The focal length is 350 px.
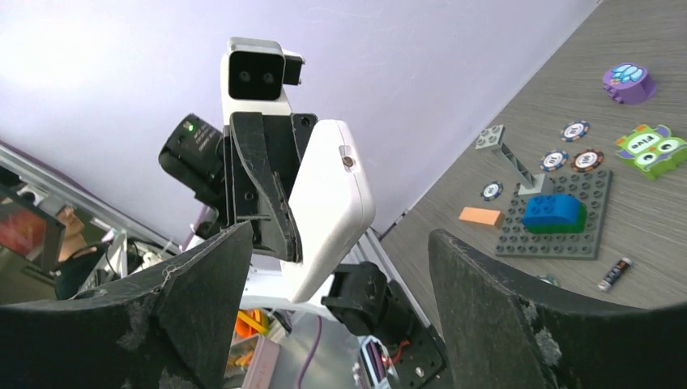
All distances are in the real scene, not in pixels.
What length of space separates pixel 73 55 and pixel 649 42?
92.7cm

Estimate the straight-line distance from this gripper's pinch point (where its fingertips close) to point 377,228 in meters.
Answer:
0.687

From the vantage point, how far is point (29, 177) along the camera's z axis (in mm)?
631

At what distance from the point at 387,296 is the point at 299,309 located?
0.438 feet

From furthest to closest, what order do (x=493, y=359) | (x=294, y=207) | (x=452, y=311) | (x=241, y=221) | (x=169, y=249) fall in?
(x=169, y=249) > (x=241, y=221) > (x=294, y=207) > (x=452, y=311) > (x=493, y=359)

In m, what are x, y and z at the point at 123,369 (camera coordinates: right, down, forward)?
(-0.042, 0.033, 0.065)

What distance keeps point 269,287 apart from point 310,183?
0.412 metres

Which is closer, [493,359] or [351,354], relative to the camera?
[493,359]

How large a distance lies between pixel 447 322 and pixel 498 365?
0.039 m

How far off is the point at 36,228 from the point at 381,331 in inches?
23.42

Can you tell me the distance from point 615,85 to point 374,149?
42.0 centimetres

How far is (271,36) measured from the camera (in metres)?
0.640

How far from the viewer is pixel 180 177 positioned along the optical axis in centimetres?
33.5

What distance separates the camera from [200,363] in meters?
0.099

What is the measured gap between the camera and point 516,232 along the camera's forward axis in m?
0.485

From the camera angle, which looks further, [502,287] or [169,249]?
[169,249]

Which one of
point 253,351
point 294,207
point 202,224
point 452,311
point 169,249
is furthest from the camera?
point 253,351

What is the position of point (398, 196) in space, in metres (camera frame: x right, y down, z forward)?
(0.124, 0.002, 0.812)

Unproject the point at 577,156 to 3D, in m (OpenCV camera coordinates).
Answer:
(0.331, -0.056, 0.495)

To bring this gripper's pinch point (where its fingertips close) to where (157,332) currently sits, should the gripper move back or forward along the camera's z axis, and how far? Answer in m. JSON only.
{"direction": "back", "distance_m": 0.074}

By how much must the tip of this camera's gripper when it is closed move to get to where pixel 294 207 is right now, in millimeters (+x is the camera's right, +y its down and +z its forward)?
(-25, -10, 41)

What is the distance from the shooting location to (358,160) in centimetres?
14.1

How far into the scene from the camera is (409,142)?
76.8cm

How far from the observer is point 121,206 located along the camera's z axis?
0.699 m

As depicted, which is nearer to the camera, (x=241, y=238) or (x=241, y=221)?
(x=241, y=238)

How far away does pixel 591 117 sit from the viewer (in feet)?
1.707

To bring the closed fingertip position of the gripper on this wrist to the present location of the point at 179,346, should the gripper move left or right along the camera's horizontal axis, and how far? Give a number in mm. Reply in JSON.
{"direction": "left", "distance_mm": 38}
